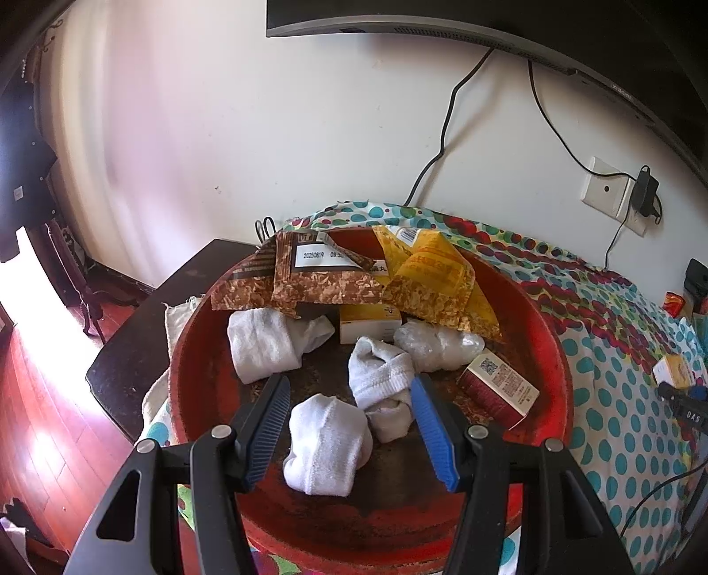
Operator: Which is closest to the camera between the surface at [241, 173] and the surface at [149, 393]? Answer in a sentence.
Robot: Between the surface at [241, 173] and the surface at [149, 393], the one closer to the camera is the surface at [149, 393].
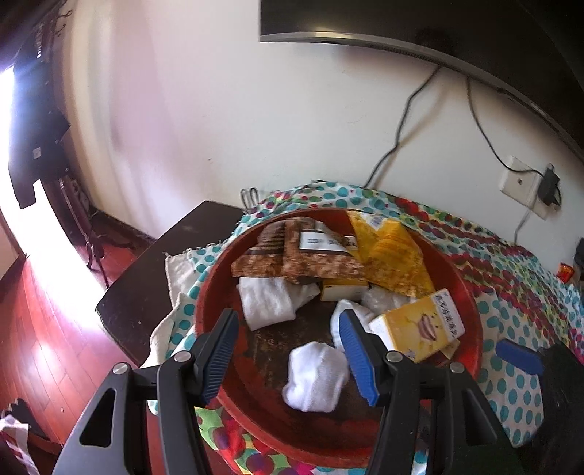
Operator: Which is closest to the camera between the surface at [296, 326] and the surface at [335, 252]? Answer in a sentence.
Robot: Between the surface at [296, 326] and the surface at [335, 252], the one closer to the camera is the surface at [335, 252].
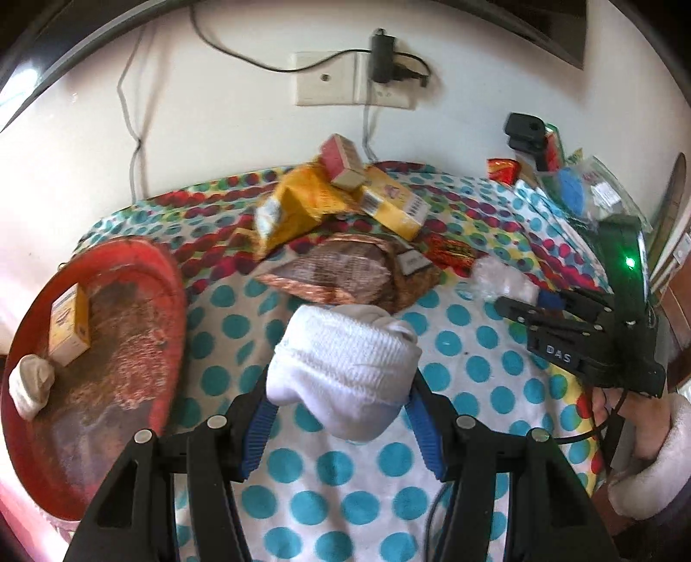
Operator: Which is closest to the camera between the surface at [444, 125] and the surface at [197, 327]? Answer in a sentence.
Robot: Between the surface at [444, 125] and the surface at [197, 327], the one closer to the camera is the surface at [197, 327].
